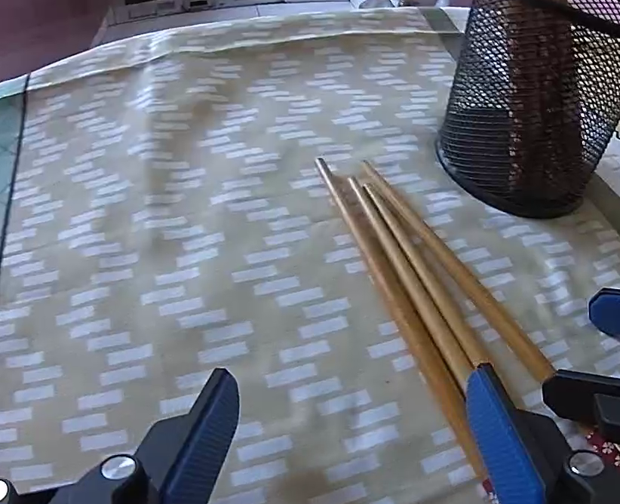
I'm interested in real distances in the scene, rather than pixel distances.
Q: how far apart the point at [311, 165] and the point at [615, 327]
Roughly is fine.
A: 14 centimeters.
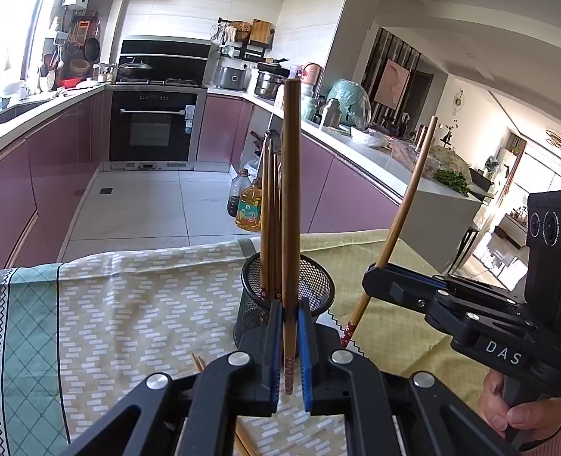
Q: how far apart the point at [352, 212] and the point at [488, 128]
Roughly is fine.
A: 575 centimeters.
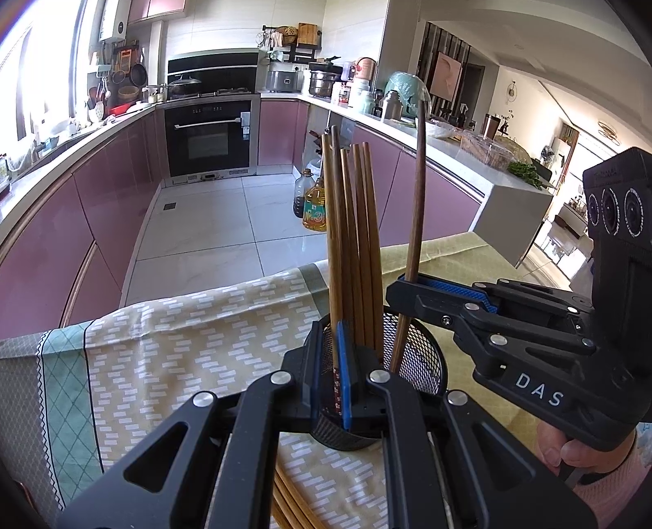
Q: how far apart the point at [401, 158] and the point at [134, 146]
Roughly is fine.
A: 157 centimeters.
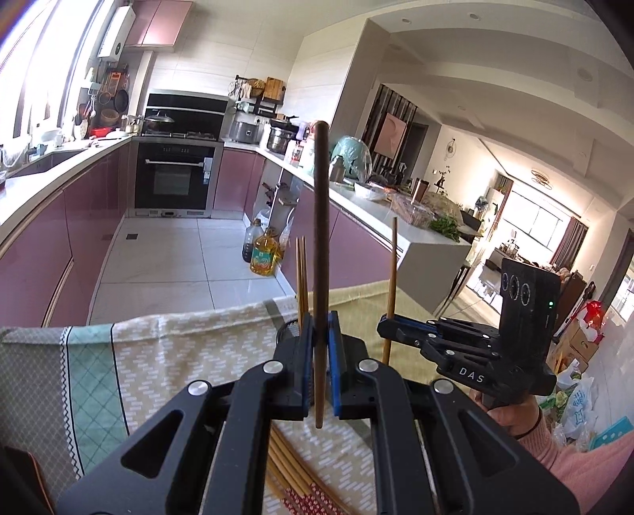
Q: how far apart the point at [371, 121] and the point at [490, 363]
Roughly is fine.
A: 371 centimeters.
